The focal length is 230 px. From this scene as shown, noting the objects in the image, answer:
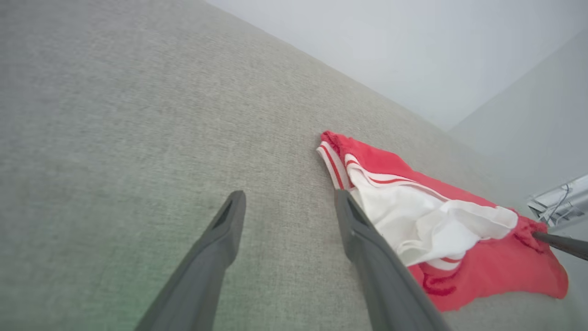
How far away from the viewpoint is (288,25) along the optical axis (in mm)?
485

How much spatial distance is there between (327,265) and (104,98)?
0.623 feet

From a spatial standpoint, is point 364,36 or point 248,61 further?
point 364,36

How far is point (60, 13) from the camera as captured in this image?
0.571 ft

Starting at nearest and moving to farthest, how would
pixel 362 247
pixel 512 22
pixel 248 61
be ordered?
pixel 362 247
pixel 248 61
pixel 512 22

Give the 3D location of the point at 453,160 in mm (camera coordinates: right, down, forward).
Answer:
(258, 6, 356)

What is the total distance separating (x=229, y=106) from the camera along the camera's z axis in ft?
0.632

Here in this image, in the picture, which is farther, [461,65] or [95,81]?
[461,65]

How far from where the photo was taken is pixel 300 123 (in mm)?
221

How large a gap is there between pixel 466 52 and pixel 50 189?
2.482 feet

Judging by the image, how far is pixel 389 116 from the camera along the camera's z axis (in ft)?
1.089

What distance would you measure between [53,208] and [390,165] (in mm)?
241

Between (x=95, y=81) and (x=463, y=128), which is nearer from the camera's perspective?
(x=95, y=81)

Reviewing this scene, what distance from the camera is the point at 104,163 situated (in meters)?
0.124

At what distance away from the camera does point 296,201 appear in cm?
16.8

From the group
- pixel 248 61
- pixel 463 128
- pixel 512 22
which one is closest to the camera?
pixel 248 61

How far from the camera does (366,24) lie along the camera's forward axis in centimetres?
49.1

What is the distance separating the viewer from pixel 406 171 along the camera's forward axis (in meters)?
0.222

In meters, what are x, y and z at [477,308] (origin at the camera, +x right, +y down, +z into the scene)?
(0.179, 0.148, 0.207)

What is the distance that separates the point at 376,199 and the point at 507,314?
22.7cm

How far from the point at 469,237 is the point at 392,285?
141 millimetres

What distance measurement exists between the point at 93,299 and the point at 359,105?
0.309 metres

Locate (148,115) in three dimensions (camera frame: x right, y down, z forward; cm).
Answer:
(-10.1, -2.9, 15.4)
